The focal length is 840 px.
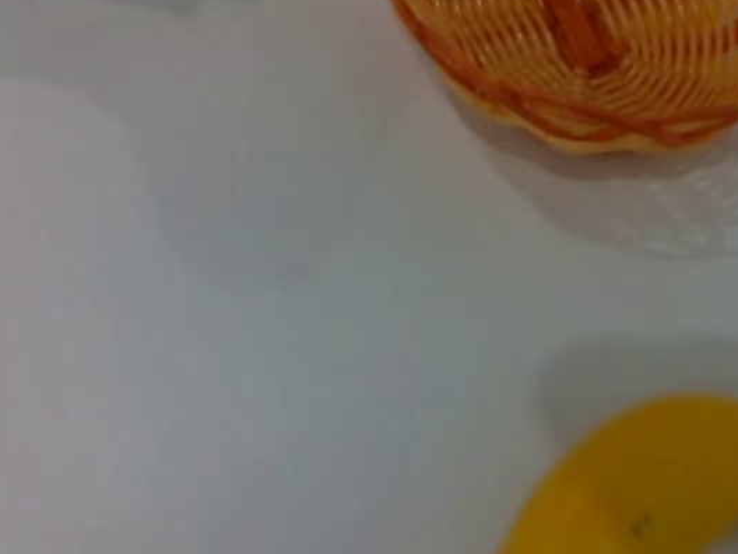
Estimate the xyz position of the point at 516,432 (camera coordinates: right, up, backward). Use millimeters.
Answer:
(39, -41, -224)

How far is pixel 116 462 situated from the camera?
0.765ft

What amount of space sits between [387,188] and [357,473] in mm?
88

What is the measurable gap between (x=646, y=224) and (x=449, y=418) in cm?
8.1

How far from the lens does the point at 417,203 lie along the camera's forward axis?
25.7 centimetres

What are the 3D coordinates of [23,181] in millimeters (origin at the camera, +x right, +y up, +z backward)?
(-112, 31, -277)

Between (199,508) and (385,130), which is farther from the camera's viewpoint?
(385,130)

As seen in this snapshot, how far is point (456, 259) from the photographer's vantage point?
0.248m

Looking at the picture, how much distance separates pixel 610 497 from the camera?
0.203m

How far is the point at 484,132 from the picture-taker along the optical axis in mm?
265

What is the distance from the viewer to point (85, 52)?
297mm

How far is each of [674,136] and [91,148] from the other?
179mm

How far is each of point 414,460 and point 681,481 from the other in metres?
0.066

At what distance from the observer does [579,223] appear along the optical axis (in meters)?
0.248

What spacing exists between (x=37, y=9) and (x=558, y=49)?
184 millimetres

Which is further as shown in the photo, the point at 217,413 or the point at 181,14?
the point at 181,14

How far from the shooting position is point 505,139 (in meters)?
0.263

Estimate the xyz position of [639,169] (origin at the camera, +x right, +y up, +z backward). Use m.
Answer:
(0.080, 0.032, -0.253)

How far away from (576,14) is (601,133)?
2.54 inches

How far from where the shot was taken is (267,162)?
0.883 feet
